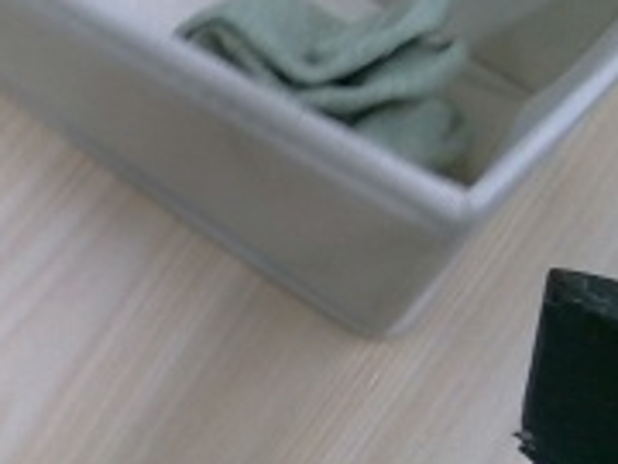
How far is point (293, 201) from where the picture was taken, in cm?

Approx. 18.6 centimeters

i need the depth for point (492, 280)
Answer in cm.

Approx. 26.0 centimeters

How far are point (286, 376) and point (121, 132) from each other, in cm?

Approx. 9.4 centimeters

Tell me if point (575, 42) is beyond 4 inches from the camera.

Yes

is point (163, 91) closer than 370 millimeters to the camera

Yes

